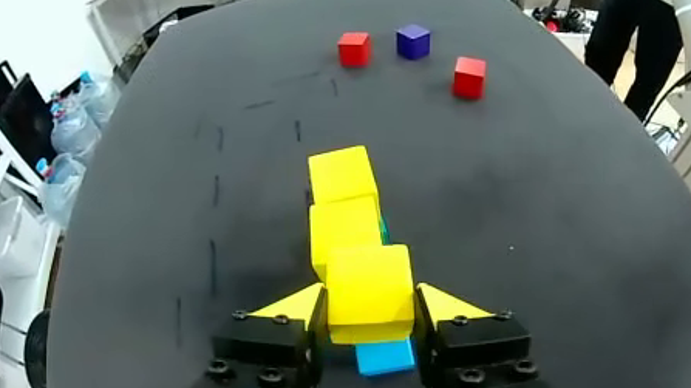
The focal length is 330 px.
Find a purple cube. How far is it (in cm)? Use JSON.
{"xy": [411, 37], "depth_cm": 35.8}
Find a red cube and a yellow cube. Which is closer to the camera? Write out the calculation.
Red cube: pixel (470, 71), depth ≈ 30.7 cm
Yellow cube: pixel (340, 223), depth ≈ 14.2 cm
Compare the depths: 14.2 < 30.7
Closer: yellow cube
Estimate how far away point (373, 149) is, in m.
0.290
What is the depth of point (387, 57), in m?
0.387
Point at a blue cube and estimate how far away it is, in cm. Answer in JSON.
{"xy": [377, 359], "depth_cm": 15.1}
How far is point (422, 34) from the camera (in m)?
0.361
